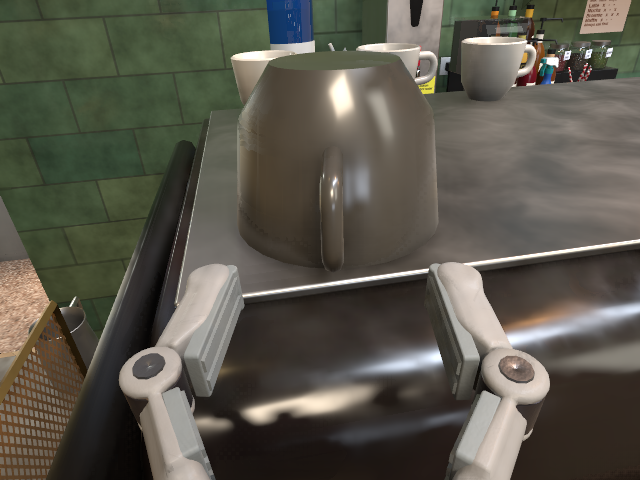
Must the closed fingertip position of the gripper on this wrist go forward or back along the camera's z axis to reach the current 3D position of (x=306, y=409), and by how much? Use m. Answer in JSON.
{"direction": "forward", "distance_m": 0.028}

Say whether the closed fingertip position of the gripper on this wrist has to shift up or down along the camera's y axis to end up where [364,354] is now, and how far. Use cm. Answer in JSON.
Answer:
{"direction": "down", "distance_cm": 2.7}

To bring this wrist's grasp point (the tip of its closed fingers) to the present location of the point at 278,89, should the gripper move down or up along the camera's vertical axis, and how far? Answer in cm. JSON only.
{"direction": "up", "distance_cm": 7.8}

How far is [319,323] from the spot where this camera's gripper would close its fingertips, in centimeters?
5.2

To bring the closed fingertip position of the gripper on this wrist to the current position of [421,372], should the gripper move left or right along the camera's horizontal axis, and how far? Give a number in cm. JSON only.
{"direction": "right", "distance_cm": 3.4}

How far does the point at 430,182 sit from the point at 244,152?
86 mm

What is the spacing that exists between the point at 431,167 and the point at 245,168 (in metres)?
0.085

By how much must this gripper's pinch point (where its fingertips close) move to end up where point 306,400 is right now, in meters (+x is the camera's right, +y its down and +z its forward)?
(-0.008, 0.040, 0.029)

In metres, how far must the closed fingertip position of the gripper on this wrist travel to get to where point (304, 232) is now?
0.065

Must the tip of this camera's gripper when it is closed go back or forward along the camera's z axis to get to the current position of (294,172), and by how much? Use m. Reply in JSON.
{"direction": "forward", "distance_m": 0.053}

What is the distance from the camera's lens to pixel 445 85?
219.5 centimetres

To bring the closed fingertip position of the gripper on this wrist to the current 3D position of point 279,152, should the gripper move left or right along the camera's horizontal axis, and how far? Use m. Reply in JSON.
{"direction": "left", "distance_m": 0.020}

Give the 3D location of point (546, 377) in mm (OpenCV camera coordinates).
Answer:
(45, 27, 84)

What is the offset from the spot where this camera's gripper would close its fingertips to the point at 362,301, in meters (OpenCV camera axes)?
(0.014, 0.010, 0.058)

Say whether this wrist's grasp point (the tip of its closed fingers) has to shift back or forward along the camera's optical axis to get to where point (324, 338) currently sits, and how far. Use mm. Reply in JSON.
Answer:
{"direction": "forward", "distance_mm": 44}

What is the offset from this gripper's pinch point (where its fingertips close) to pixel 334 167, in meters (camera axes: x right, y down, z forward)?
(0.002, -0.041, 0.029)

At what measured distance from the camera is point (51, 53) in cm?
106.7

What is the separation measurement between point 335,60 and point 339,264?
9.5 centimetres

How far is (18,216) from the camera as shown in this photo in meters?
1.257

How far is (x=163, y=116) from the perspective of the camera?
46.78 inches
